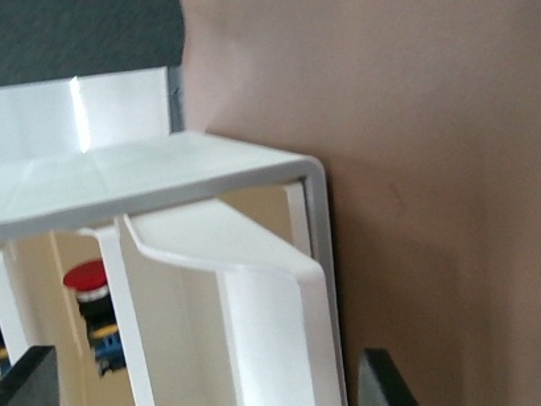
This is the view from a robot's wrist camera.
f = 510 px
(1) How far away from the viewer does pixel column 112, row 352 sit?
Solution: About 35.0 cm.
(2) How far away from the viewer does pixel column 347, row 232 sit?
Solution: About 36.3 cm.
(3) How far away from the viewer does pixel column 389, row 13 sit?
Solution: About 27.0 cm.
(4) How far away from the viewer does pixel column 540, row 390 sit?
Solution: About 22.7 cm.
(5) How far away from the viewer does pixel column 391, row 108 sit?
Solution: About 28.6 cm.
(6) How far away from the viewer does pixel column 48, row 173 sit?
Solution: About 46.2 cm.
